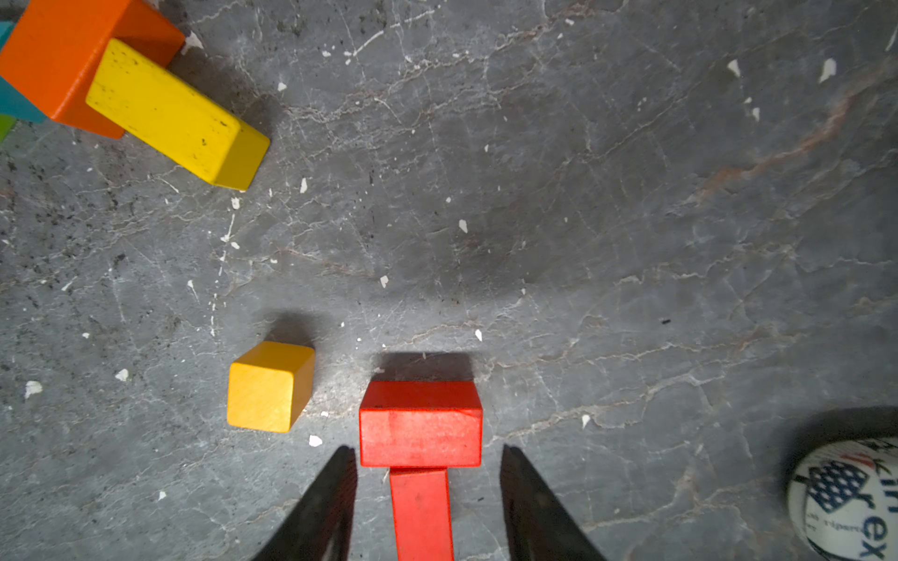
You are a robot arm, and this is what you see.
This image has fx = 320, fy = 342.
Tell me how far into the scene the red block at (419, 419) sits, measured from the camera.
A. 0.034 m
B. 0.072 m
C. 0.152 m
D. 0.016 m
C
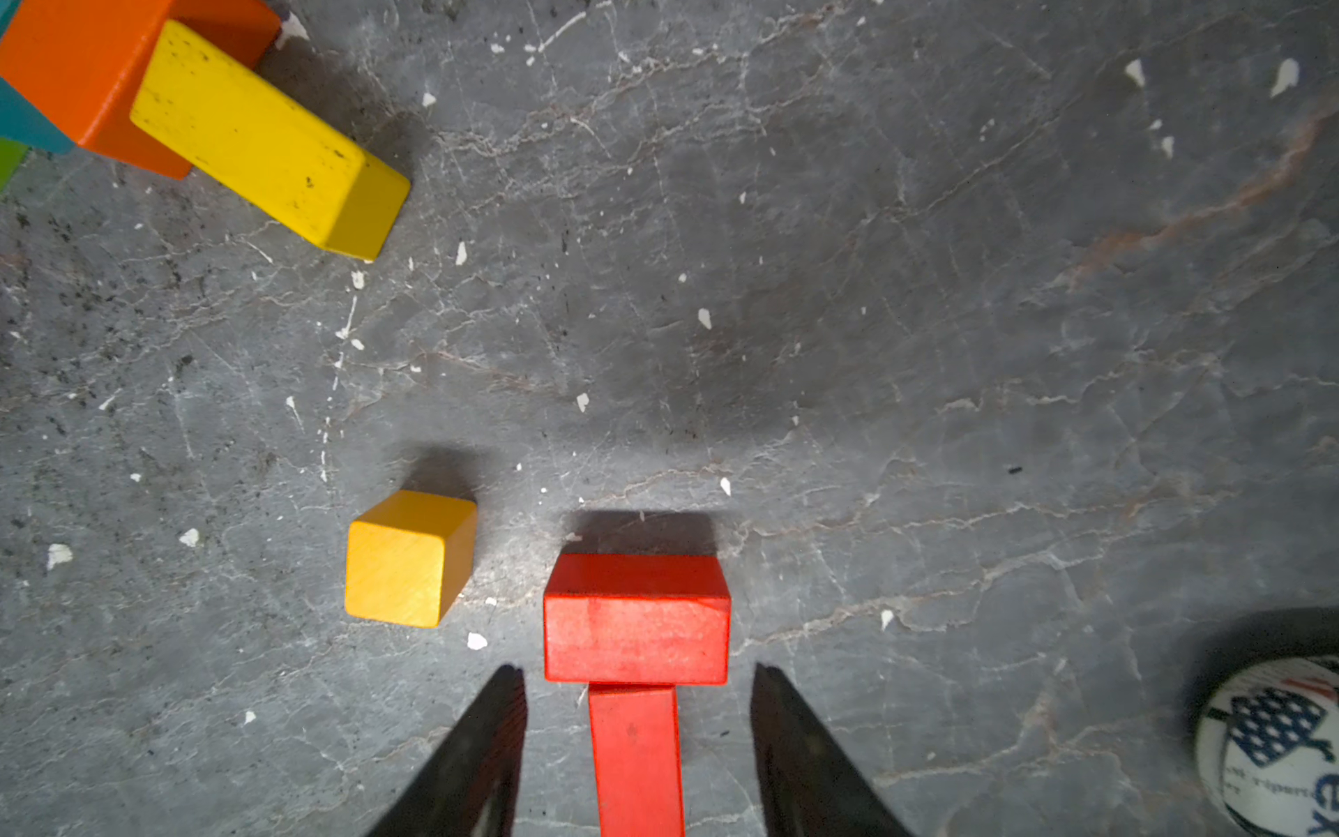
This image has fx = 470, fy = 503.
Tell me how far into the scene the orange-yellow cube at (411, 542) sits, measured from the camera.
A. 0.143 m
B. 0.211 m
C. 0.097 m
A
